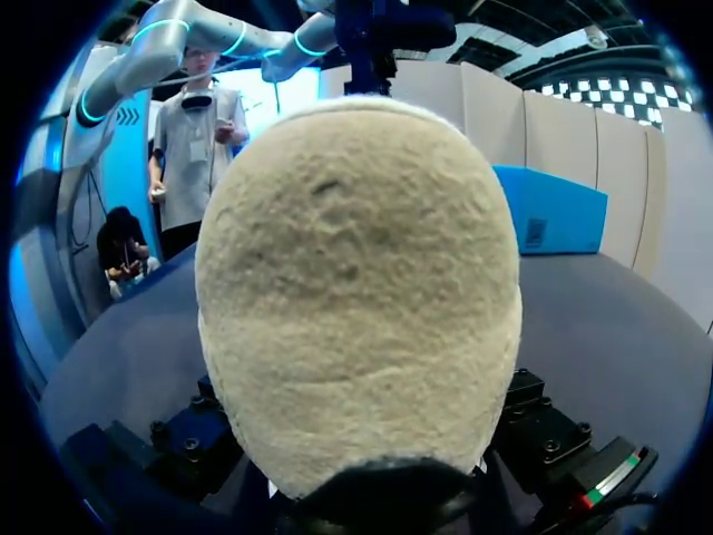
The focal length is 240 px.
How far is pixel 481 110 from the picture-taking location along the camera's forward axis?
1.373m

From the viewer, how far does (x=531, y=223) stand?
308 mm

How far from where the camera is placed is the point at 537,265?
29.0 centimetres

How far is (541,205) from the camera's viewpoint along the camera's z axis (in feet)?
0.971

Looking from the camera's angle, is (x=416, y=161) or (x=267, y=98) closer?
(x=416, y=161)

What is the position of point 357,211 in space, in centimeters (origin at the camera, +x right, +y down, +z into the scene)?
(-0.3, -1.1, 4.1)

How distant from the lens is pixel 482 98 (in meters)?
1.328

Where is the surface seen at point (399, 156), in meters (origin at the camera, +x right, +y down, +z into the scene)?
(0.005, -0.022, 0.041)

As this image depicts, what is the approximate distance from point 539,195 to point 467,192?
14.31 inches

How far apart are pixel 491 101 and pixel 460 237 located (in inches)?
84.74

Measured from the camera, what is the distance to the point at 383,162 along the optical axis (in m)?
0.040

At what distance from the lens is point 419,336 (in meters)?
0.044

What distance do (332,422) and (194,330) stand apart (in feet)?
0.660

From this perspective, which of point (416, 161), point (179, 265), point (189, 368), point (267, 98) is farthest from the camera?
point (267, 98)

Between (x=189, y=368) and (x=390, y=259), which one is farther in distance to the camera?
(x=189, y=368)

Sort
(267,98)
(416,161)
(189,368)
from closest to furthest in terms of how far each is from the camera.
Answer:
(416,161) → (189,368) → (267,98)

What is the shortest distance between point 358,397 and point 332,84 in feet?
7.188

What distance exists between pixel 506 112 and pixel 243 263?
230.0cm

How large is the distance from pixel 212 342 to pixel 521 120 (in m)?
2.502

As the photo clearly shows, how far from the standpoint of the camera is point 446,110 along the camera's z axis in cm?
141.2

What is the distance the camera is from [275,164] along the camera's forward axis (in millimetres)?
40

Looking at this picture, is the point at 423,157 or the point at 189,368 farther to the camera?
the point at 189,368

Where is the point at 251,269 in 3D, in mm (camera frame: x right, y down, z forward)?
(-25, -1, 43)
